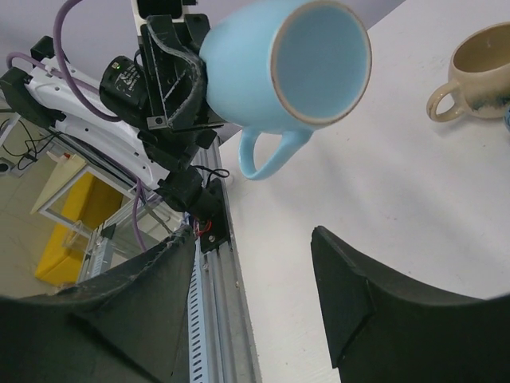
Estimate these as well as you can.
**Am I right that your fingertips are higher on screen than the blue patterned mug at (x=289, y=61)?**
No.

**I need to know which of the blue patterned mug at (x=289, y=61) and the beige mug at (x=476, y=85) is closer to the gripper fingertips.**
The blue patterned mug.

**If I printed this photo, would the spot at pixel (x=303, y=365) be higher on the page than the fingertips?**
No.

